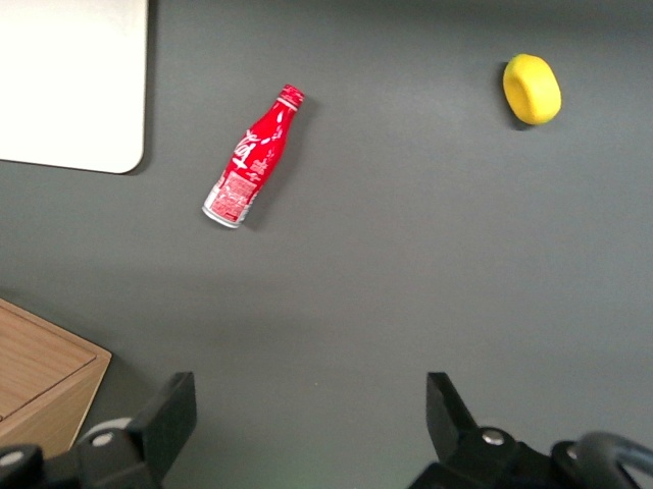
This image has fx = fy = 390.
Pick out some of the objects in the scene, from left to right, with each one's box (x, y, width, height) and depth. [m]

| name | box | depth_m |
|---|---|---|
| white board | [0, 0, 148, 173] | 0.506 |
| wooden box | [0, 300, 111, 157] | 0.477 |
| red bottle | [202, 85, 102, 143] | 0.466 |
| yellow lemon | [503, 54, 58, 71] | 0.451 |

